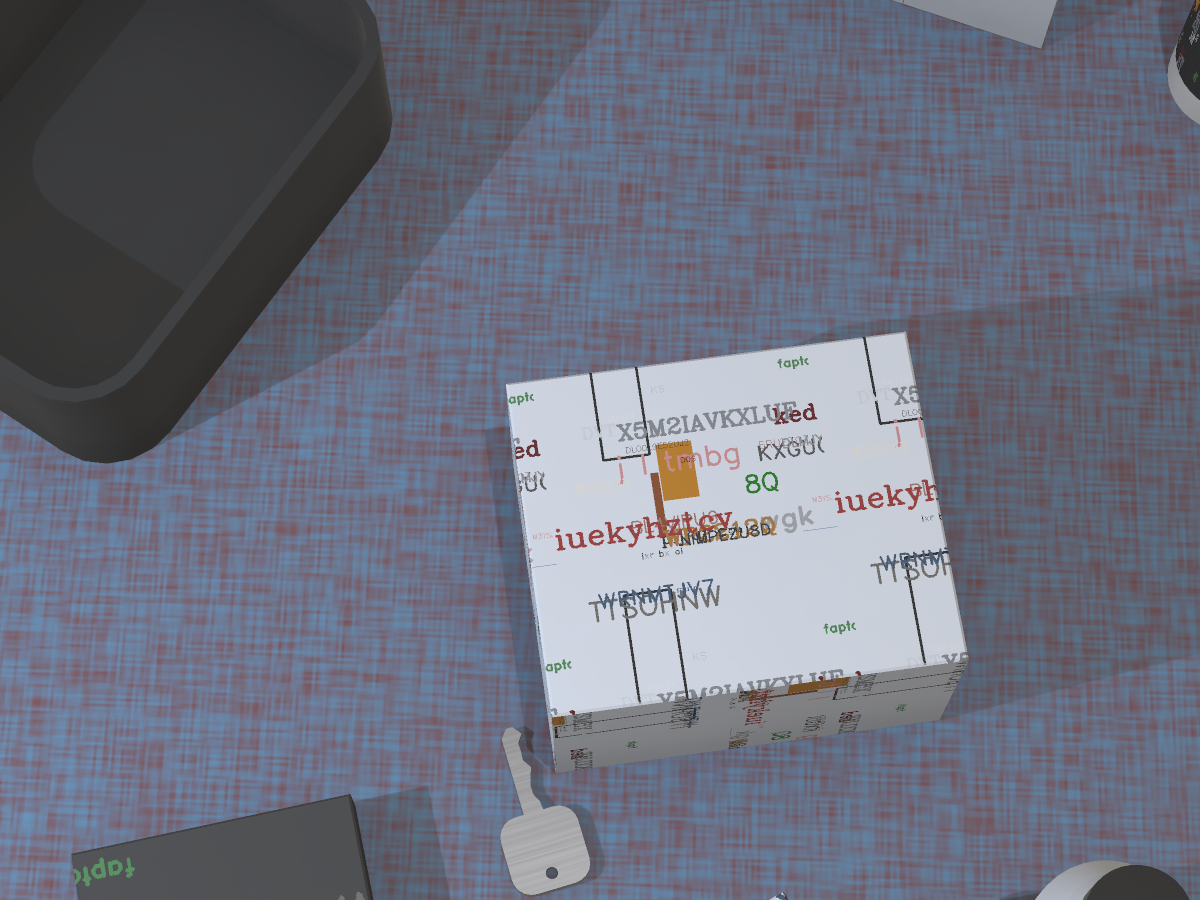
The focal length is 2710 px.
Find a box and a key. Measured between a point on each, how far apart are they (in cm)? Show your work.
Box: pixel (734, 551), depth ≈ 83.6 cm
Key: pixel (540, 835), depth ≈ 88.2 cm
Offset in the image plane ≈ 11.2 cm
Depth offset = 88.2 - 83.6 = 4.6 cm
Straight-line distance = √(offset in the image plane² + depth offset²) = √(11.2² + 4.6²) = 12.1 cm
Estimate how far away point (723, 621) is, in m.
0.828
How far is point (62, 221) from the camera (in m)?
0.955
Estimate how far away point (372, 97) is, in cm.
92.6
